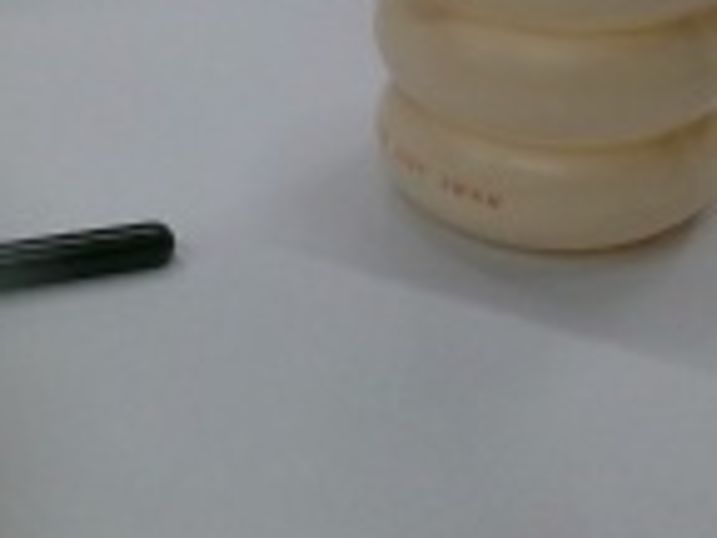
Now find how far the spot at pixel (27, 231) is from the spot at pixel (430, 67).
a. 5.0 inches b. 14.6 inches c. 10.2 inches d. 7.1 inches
a

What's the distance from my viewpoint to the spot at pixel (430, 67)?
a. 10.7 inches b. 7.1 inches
a

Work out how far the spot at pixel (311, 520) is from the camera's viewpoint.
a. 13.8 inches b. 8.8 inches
b

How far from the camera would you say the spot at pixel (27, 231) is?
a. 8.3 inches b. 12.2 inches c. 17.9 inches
b

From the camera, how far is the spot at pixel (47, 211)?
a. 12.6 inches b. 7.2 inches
a

